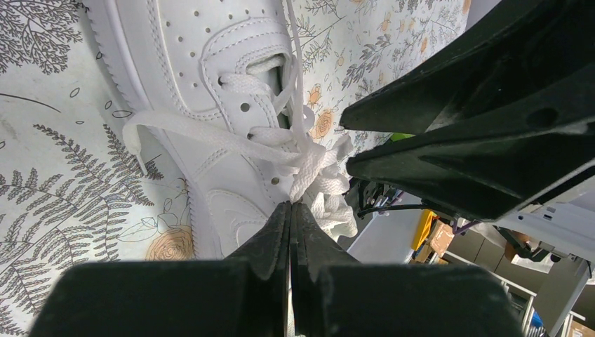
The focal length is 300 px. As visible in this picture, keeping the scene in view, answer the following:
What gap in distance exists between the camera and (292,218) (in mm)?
116

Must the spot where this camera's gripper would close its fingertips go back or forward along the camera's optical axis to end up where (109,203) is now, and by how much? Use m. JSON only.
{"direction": "forward", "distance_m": 0.026}

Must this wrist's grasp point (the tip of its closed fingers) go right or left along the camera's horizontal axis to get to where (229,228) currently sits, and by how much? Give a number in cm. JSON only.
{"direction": "left", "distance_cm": 3.5}

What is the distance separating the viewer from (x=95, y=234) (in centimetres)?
17.5

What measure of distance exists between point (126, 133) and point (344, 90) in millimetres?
227

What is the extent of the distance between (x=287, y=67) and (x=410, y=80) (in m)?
0.06

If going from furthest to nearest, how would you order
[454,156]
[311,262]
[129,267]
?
[454,156]
[311,262]
[129,267]

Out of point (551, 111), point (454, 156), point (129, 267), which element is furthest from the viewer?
point (454, 156)

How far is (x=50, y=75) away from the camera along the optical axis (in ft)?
0.44

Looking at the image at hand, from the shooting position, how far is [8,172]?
0.446 ft

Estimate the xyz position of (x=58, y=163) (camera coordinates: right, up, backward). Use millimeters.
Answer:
(-120, 4, -149)

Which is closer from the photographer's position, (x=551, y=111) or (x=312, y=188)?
(x=551, y=111)

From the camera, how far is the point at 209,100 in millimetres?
128

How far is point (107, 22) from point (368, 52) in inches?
10.70

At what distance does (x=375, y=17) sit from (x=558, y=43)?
0.23 meters

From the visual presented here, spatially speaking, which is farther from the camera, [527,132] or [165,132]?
[165,132]

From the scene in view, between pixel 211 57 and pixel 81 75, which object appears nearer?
pixel 211 57

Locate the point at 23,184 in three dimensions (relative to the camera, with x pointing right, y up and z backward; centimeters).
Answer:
(-13.1, -0.6, -14.2)

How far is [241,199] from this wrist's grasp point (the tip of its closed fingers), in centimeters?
2.7

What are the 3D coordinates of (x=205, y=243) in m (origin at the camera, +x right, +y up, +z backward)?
(-0.069, -0.054, -0.224)

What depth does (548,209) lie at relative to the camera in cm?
36.6

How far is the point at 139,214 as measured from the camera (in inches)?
7.57

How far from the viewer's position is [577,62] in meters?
0.12

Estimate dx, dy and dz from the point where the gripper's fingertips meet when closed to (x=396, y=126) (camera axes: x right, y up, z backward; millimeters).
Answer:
(58, 45, -23)

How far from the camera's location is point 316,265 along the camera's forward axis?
73 millimetres

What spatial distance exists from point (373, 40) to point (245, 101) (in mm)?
260

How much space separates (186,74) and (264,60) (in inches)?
1.37
